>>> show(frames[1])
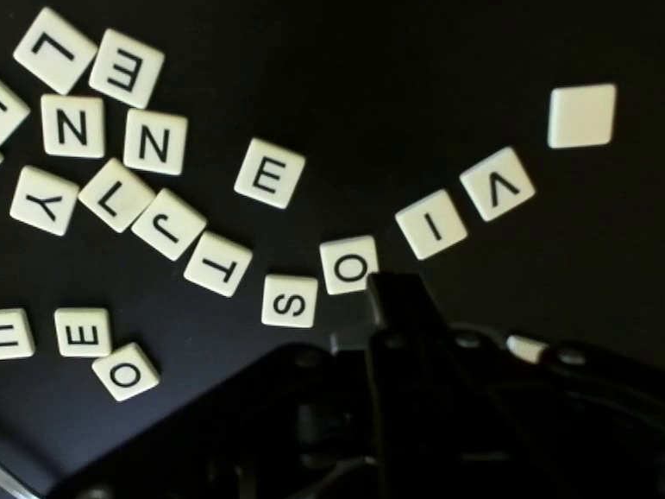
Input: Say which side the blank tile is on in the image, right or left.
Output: Right
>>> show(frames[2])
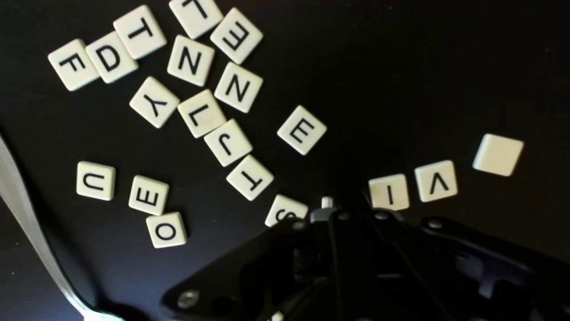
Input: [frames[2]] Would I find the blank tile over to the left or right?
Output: Right
